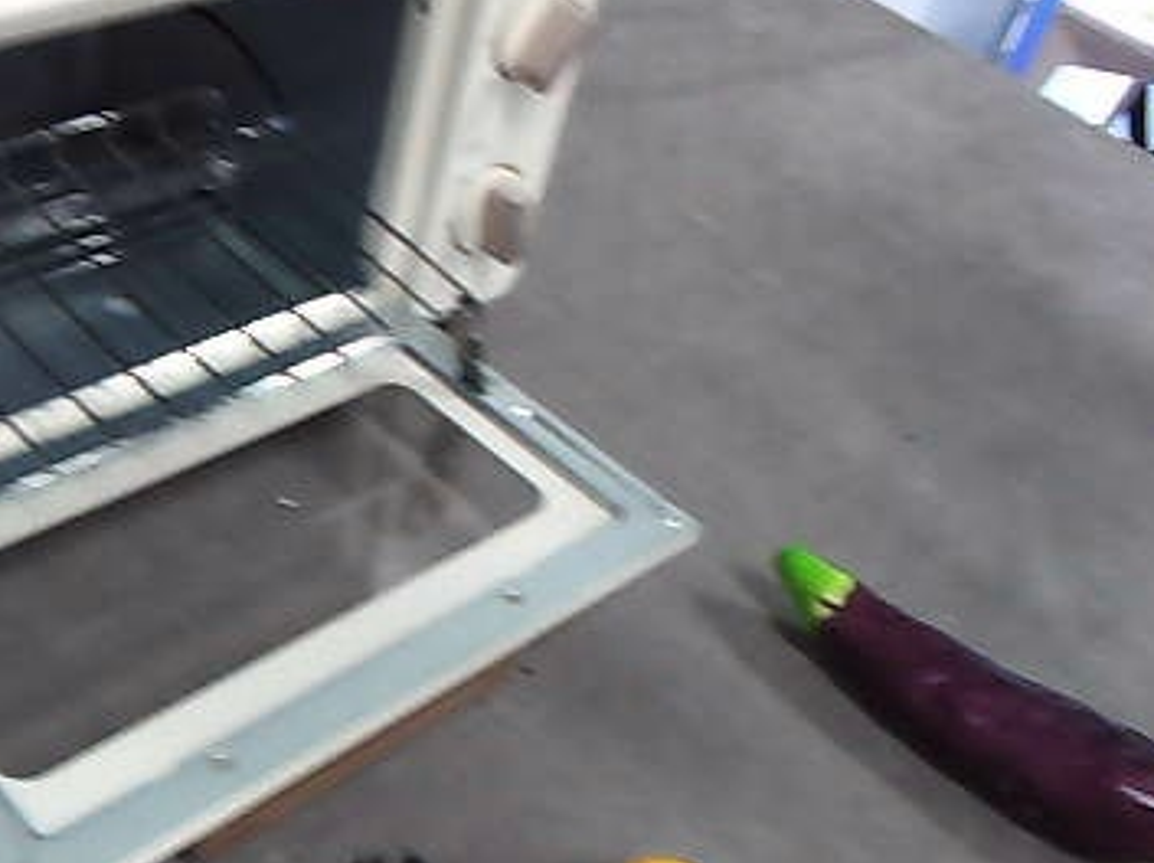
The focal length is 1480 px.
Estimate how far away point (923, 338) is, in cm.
72.3
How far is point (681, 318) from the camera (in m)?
0.701
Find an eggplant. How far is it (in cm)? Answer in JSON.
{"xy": [1070, 773], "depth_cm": 49.8}
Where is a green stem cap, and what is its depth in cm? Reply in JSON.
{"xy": [815, 583], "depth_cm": 54.5}
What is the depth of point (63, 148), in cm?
65.5
